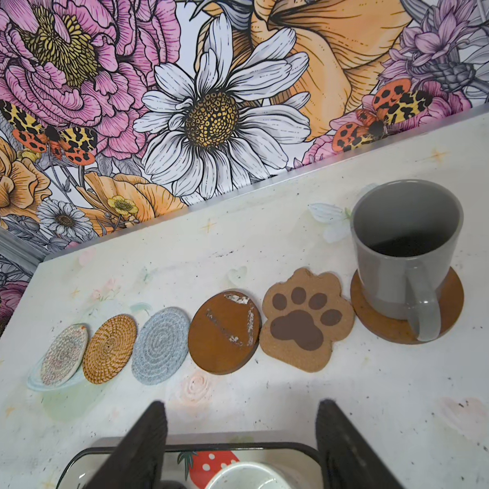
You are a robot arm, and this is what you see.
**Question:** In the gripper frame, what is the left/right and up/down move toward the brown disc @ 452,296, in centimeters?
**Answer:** Aligning the claw with the brown disc @ 452,296 in the tool frame takes 23 cm right and 7 cm down.

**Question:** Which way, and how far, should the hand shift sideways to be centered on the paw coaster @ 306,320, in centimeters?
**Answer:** It comes to 9 cm right.

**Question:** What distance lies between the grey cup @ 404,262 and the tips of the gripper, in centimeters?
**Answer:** About 18 cm straight-line.

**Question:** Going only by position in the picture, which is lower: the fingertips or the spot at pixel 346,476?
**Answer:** In the picture, the spot at pixel 346,476 appears lower than the fingertips.

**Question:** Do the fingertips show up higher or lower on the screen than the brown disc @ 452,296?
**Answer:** In the picture, the fingertips appear lower than the brown disc @ 452,296.

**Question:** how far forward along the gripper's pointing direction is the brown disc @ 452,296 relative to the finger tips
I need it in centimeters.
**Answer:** 18 cm from the fingertips.

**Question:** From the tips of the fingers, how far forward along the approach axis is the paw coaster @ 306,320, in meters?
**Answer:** Roughly 0.21 m.

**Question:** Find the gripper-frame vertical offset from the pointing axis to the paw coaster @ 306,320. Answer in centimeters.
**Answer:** In the end effector's frame, the vertical correction needed to align with the paw coaster @ 306,320 is 13 cm down.

